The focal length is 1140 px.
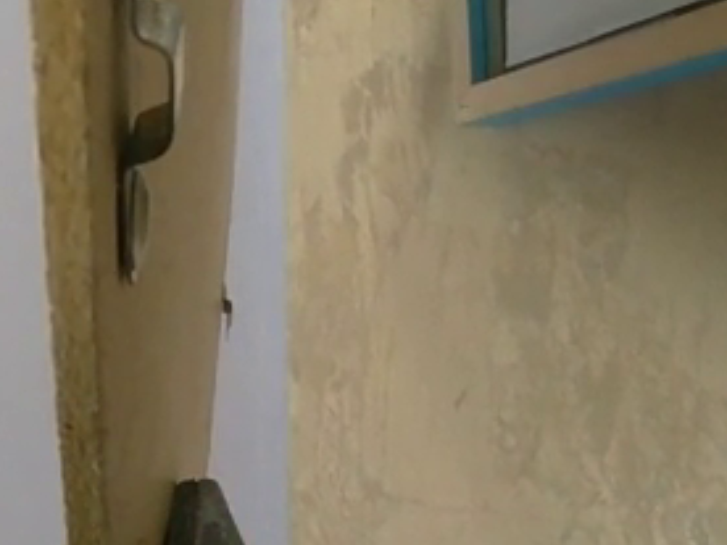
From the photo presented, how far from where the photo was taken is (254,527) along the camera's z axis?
0.71 meters

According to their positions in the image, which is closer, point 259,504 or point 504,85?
point 504,85

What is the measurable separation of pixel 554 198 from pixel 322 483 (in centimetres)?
26.0

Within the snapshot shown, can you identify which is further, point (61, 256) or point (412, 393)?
point (412, 393)

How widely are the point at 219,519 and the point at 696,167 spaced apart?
31.0 centimetres

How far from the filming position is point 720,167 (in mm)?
397

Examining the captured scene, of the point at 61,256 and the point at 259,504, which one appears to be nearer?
the point at 61,256

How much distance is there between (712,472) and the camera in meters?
0.40

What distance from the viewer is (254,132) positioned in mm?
698

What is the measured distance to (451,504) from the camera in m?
0.54

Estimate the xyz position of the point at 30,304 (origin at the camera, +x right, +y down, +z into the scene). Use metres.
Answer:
(-0.196, 0.019, 0.645)

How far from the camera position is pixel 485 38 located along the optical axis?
0.49m

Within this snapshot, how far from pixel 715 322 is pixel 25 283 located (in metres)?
0.40

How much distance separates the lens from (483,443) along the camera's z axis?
51.6 cm

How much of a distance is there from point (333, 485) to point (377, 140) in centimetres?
19.7

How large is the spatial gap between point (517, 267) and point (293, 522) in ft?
0.90

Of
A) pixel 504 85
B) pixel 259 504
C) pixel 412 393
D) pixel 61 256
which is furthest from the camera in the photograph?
pixel 259 504

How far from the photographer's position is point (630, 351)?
17.11 inches

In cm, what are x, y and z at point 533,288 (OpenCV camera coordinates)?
(6.9, 0.7, 48.4)

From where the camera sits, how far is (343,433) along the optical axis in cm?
63.3

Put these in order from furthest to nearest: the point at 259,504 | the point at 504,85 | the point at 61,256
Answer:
the point at 259,504 → the point at 504,85 → the point at 61,256

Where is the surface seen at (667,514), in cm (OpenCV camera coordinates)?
(10.8, 8.8, 42.0)

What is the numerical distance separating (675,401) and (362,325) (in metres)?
0.23
